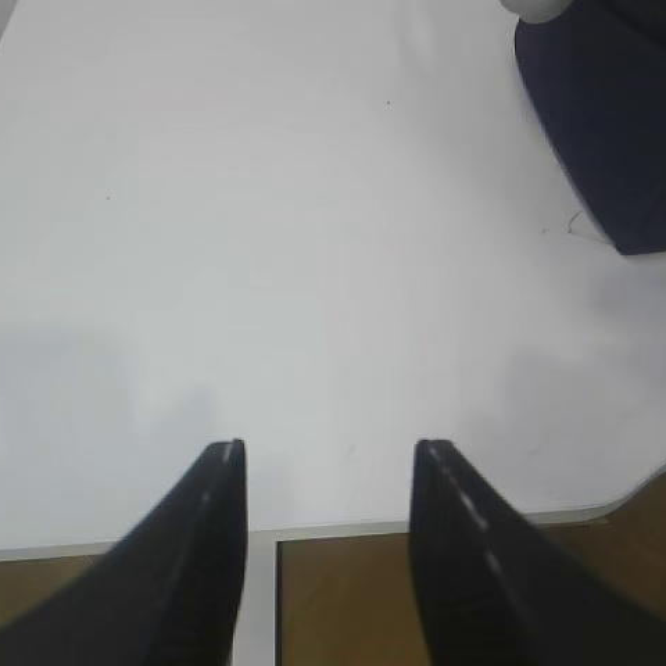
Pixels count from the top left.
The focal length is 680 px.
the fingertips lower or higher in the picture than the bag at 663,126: lower
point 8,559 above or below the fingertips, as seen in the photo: below
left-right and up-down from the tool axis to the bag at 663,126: 0.162 meters right, then 0.037 meters up
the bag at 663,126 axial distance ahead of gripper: 0.239 meters
